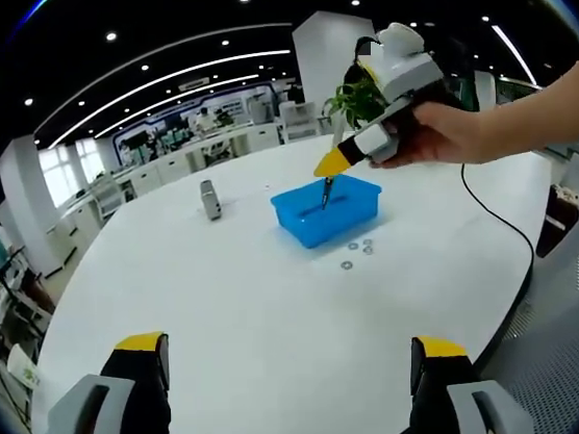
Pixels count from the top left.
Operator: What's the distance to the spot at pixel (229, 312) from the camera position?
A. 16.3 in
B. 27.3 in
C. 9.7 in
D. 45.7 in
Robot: C. 9.7 in
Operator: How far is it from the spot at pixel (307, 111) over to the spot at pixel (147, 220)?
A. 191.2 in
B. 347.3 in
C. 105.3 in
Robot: C. 105.3 in
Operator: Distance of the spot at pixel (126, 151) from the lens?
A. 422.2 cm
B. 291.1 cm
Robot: A. 422.2 cm
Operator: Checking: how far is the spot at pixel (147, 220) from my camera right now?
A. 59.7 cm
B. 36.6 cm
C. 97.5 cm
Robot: A. 59.7 cm
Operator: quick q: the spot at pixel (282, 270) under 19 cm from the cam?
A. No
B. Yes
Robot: A. No
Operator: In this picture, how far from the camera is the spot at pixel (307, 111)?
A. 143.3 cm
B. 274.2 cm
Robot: B. 274.2 cm
